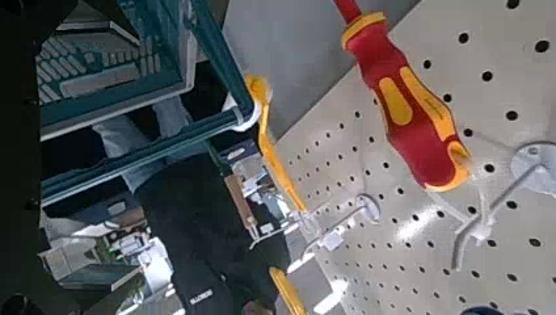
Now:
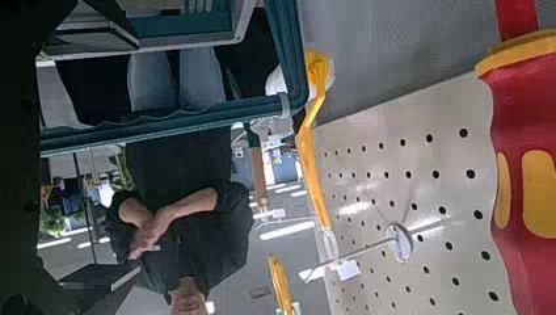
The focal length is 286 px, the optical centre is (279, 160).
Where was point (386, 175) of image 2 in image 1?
[340, 157]
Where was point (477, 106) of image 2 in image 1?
hidden
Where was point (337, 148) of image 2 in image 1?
[298, 153]
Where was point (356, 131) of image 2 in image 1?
[307, 132]
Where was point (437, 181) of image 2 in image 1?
[374, 145]
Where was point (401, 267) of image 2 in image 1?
[377, 228]
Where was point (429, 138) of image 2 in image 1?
[357, 114]
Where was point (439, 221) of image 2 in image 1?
[388, 174]
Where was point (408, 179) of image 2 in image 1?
[356, 152]
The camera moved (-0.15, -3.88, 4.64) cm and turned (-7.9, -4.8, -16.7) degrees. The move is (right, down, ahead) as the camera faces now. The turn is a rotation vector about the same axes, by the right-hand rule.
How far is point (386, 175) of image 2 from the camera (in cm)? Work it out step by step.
Same point in image 1: (340, 157)
Lens distortion: small
Without the rotation = (340, 157) rotated by (7.9, 4.8, 16.7) degrees = (370, 139)
Parallax in y = 139 - 175 = -36 px
Pixels from centre = 139 - 160 = -21 px
Depth = (focal length × move down - pixels from centre × move ahead) / parallax = (286 × (-3.88) - (-21) × 4.64) / (-36) = (-1109.68 - (-97.44)) / (-36) = -1012.24 / (-36) = 28.1 cm
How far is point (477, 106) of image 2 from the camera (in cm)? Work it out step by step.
Same point in image 1: hidden, so can't triangulate
Estimated depth ≈ 18.2 cm
